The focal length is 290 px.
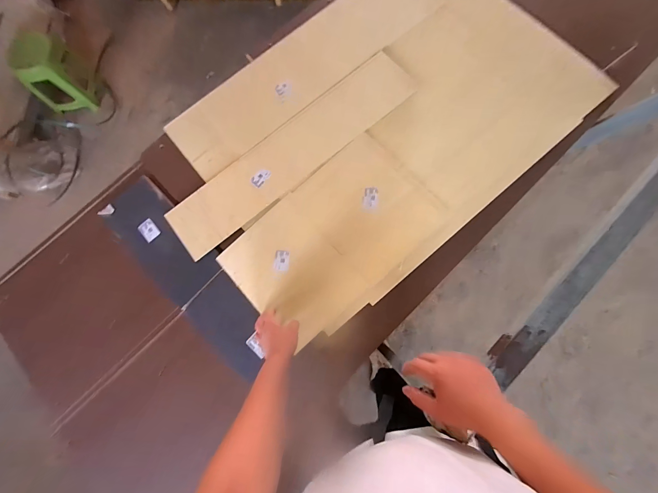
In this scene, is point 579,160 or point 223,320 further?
point 579,160

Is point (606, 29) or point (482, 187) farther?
point (606, 29)

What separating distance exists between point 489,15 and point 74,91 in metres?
2.38

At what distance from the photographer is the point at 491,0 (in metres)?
0.93

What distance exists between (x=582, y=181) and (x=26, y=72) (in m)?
3.20

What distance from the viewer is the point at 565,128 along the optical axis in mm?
836

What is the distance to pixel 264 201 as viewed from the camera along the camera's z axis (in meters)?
0.82

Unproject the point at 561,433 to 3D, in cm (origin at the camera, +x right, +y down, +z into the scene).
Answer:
(96.5, 77.6, 121.3)

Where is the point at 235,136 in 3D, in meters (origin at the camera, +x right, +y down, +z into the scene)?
(-0.268, -0.316, 0.840)

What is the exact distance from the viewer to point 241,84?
2.867 feet

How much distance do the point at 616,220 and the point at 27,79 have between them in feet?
9.03

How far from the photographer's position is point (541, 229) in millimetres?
1455

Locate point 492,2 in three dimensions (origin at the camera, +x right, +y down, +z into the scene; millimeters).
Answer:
(516, -772, 924)

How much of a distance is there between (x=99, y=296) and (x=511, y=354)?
41.30 inches

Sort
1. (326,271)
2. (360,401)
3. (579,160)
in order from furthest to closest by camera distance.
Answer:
(579,160) → (360,401) → (326,271)

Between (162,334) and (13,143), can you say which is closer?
(162,334)

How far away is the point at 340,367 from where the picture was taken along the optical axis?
2.443 feet

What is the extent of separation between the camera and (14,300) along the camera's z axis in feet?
2.73

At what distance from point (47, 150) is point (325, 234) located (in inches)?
86.86

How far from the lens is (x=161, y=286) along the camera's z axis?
2.829 ft

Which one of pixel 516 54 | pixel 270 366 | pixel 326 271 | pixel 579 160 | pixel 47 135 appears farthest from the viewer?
pixel 47 135

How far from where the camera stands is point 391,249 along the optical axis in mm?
769
